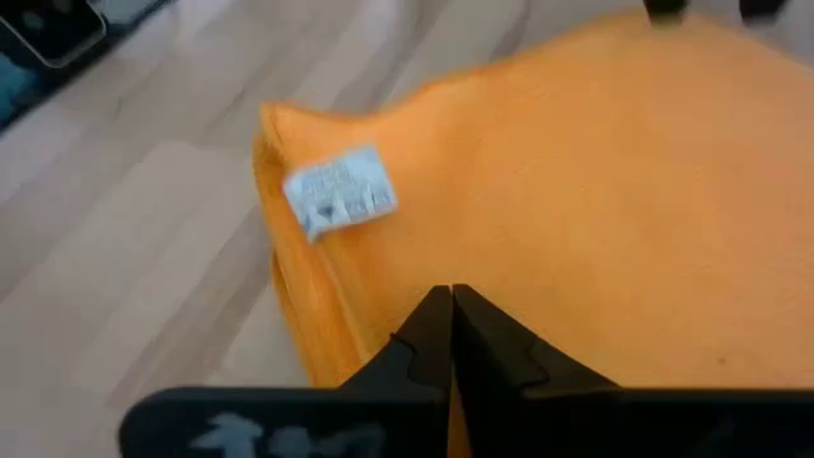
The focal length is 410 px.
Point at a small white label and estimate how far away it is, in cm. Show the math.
Pixel: (338, 192)
Opposite edges: (291, 210), (388, 174)
Size in the image = √((388 - 291)² + (210 - 174)²) = 103 px
Real size ≈ 3.0 cm
Depth = focal length × real size / size in the image = 410 × 3.0 / 103 = 11.9 cm
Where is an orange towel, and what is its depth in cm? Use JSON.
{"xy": [574, 202], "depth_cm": 13.5}
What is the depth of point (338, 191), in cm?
12.2
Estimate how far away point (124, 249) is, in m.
0.158
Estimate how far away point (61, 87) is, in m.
0.230
